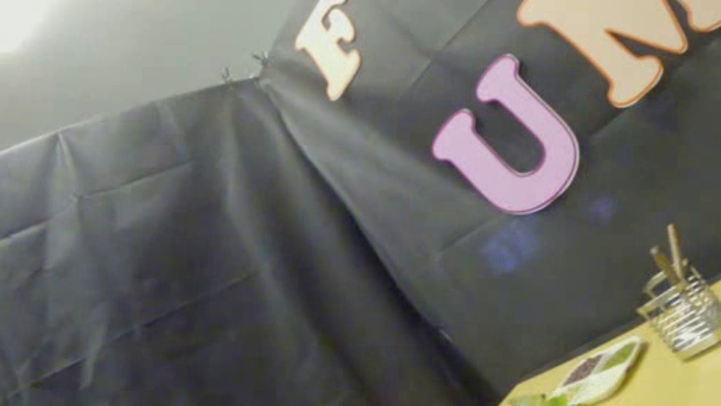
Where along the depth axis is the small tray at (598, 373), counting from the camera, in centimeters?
That's 60.0 centimeters.
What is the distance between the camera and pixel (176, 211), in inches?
45.7 inches or so.
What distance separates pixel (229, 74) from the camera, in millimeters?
Estimated at 1725 millimeters.
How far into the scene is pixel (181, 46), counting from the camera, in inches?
Approximately 66.2 inches.
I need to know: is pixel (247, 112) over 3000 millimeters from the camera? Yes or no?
No
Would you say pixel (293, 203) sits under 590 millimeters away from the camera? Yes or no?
No
